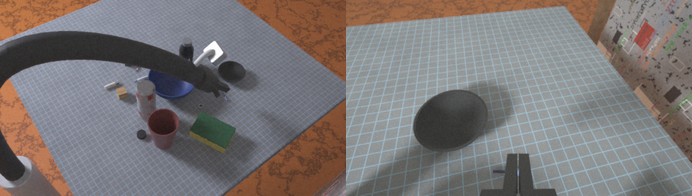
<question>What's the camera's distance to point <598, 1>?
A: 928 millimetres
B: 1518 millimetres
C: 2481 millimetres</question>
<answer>C</answer>
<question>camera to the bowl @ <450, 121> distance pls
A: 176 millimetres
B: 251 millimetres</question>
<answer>B</answer>
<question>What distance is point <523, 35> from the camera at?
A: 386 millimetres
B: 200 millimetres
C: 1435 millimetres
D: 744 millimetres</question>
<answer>A</answer>
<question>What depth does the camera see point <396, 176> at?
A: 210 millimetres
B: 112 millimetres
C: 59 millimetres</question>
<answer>A</answer>
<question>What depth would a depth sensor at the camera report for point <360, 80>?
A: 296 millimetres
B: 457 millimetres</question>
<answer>A</answer>
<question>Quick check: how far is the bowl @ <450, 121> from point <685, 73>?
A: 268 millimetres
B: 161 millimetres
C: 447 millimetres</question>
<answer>C</answer>
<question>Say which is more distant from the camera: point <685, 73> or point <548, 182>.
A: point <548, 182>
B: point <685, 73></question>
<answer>B</answer>
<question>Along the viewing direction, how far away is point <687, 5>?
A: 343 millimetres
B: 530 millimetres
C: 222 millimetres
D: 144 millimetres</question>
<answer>A</answer>
